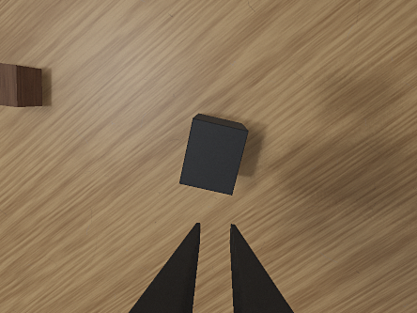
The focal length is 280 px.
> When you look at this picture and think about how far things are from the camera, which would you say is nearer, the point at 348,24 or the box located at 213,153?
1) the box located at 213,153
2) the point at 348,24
1
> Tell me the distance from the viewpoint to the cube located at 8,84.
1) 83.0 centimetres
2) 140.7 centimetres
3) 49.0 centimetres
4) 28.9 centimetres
4
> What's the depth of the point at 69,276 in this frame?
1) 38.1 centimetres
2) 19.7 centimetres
1
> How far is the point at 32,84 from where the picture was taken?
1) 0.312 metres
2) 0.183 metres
1
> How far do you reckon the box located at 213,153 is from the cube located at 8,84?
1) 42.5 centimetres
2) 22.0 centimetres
2
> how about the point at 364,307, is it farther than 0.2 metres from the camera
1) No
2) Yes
2
